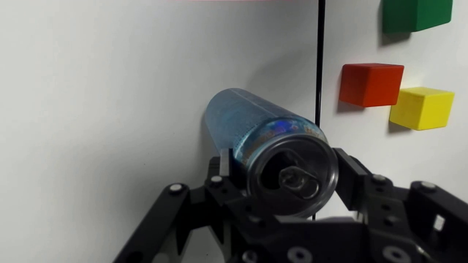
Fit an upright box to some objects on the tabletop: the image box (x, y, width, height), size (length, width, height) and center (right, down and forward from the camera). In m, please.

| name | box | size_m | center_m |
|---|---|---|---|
| red cube | [339, 63, 65, 44] | [0.050, 0.050, 0.051] | [0.173, -0.063, 0.329] |

